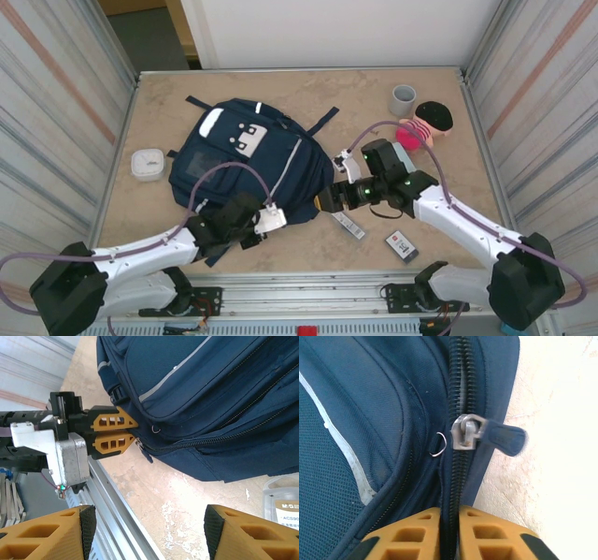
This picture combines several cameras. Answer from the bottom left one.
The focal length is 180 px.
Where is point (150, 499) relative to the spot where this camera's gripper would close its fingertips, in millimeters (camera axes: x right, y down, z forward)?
(3, 46, 186)

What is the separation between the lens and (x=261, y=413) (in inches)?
5.09

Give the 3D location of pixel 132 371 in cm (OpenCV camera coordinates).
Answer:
(-2.3, -10.6, 25.9)

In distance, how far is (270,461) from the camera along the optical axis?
13.9 cm

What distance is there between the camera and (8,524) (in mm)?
594

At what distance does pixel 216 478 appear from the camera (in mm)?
175

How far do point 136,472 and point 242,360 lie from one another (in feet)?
0.718

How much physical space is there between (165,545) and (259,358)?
24.1 cm

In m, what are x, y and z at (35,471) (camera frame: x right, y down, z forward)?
(-0.245, 0.054, 0.396)

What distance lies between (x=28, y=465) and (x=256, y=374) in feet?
1.355

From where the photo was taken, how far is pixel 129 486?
12.35 inches

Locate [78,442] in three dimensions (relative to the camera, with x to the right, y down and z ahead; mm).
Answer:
(-61, -4, 159)

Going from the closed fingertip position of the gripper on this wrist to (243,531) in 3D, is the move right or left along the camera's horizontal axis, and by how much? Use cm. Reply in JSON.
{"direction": "right", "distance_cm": 3.5}

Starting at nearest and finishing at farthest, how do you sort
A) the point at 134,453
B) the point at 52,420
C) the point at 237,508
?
the point at 52,420
the point at 237,508
the point at 134,453

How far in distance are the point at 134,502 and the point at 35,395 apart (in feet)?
1.850

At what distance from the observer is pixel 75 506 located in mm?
425

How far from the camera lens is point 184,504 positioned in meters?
0.240

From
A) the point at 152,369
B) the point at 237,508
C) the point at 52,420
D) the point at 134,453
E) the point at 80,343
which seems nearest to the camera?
the point at 52,420

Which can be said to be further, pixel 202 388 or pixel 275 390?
pixel 202 388

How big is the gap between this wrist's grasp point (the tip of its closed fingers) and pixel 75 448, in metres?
0.096

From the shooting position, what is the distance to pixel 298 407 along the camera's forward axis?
0.123 metres

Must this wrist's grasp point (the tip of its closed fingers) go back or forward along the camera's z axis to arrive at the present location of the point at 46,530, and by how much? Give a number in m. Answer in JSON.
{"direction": "back", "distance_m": 0.021}

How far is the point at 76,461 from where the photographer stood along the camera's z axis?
0.162m

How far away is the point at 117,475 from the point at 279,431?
0.865 feet

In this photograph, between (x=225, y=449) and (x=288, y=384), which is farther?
(x=225, y=449)

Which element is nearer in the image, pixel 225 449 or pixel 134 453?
pixel 225 449

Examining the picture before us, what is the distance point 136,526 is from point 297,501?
0.707ft
